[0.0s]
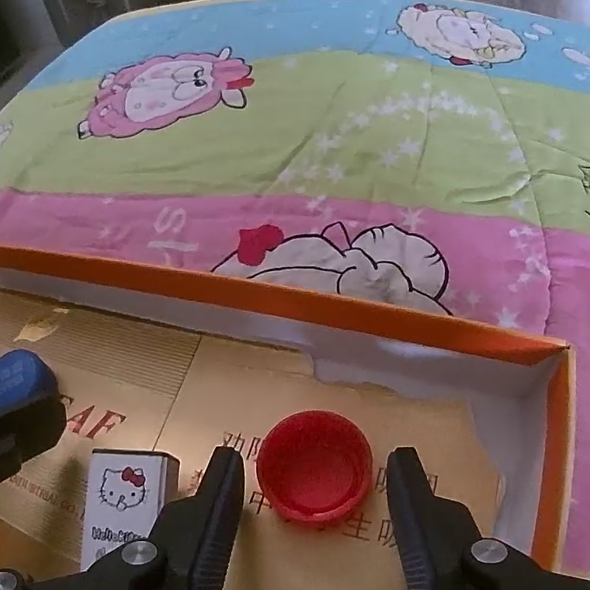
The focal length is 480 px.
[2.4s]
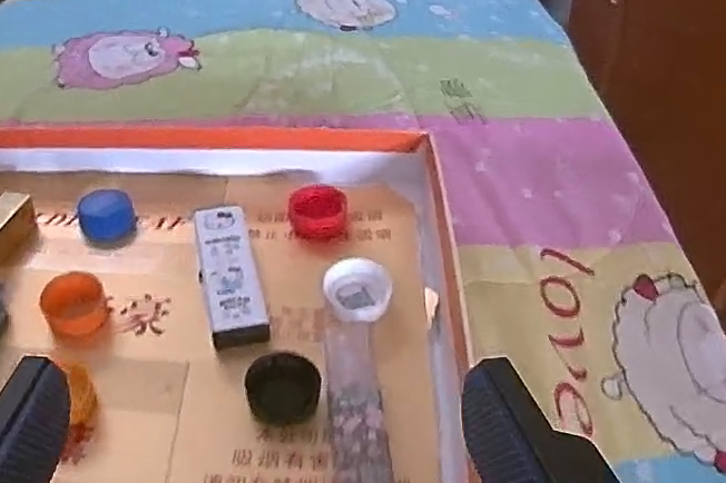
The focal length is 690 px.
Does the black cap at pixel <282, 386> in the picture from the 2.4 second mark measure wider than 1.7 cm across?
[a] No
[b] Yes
b
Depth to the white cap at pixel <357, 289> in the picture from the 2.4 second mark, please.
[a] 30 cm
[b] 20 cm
a
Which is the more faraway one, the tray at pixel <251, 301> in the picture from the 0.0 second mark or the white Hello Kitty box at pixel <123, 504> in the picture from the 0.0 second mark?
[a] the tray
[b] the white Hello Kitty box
a
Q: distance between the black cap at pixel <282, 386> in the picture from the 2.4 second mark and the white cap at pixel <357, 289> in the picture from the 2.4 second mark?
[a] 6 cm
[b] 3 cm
a
